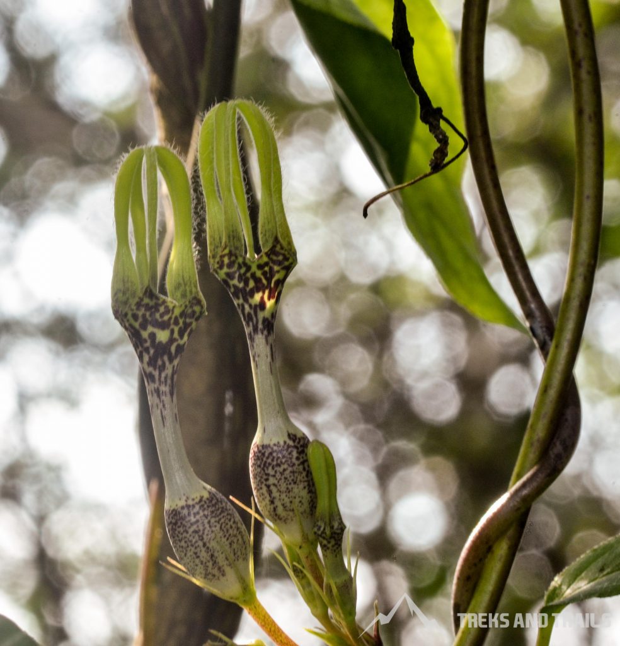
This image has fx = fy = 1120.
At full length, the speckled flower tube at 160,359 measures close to 0.040 meters.
